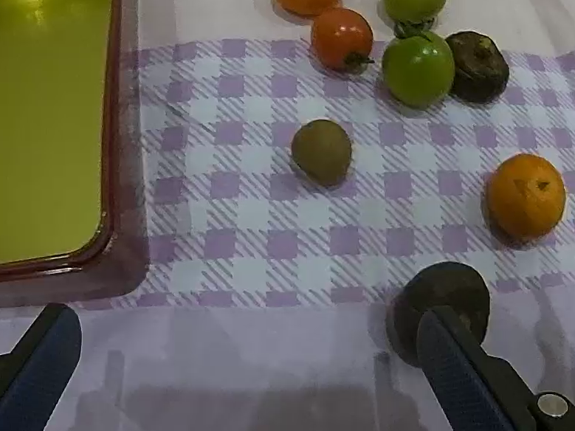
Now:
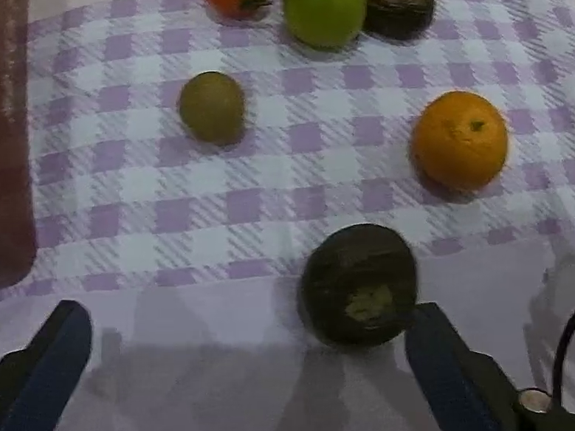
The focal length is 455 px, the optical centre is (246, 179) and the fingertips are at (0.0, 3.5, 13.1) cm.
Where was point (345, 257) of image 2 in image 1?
[438, 289]
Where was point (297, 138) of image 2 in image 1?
[391, 184]
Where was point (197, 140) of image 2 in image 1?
[305, 179]
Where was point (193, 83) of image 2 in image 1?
[309, 129]
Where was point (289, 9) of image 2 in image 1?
[388, 68]
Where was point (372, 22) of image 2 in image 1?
[455, 86]
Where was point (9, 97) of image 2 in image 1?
[131, 119]
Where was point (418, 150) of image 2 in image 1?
[490, 203]
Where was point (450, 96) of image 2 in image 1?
[521, 157]
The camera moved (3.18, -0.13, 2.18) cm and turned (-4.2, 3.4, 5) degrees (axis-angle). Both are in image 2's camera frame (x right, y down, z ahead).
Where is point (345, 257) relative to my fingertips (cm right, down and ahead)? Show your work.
In image 1: (438, 289)
Lens distortion: too large to triangulate
Depth ≈ 13.0 cm
Right of the camera = (x - centre x) · depth / focal length = (345 - 246) · 13.0 / 455 = 2.8 cm
Down from the camera = (y - centre y) · depth / focal length = (257 - 179) · 13.0 / 455 = 2.2 cm
From the fingertips = (right, down, depth) - fingertips = (2.8, 2.2, 13.0) - (0.0, 3.5, 13.1) = (2.8, -1.3, -0.1) cm
Would closing now pinch that exact spot? maybe
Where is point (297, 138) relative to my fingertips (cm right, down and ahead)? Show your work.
In image 1: (391, 184)
Lens distortion: too large to triangulate
Depth ≈ 17.4 cm
Right of the camera = (x - centre x) · depth / focal length = (297 - 246) · 17.4 / 455 = 2.0 cm
Down from the camera = (y - centre y) · depth / focal length = (138 - 179) · 17.4 / 455 = -1.6 cm
From the fingertips = (right, down, depth) - fingertips = (2.0, -1.6, 17.4) - (0.0, 3.5, 13.1) = (2.0, -5.1, 4.3) cm
Would closing now pinch that exact spot? no
